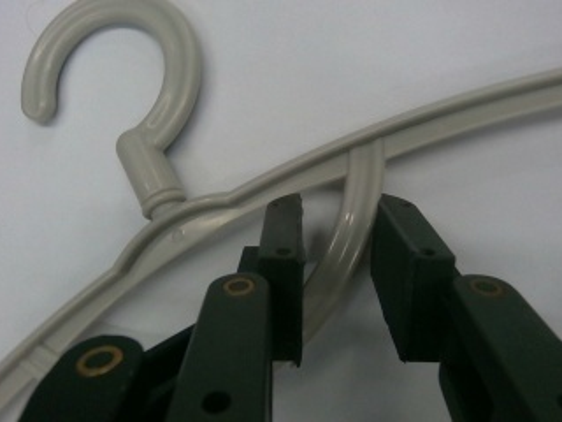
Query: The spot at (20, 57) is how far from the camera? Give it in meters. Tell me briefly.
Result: The depth of the spot at (20, 57) is 0.141 meters.
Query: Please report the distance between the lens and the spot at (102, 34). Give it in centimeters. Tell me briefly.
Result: Along the camera's viewing axis, the spot at (102, 34) is 13.5 centimeters out.
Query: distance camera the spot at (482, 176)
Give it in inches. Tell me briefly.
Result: From the viewpoint of this photo, the spot at (482, 176) is 4.2 inches away.
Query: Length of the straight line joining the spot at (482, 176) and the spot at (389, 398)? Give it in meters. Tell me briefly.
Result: The 3D distance between the spot at (482, 176) and the spot at (389, 398) comes to 0.069 meters.
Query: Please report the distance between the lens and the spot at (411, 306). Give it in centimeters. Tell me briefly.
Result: In this image, the depth of the spot at (411, 306) is roughly 7.0 centimeters.
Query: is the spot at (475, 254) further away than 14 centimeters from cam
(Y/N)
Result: N.
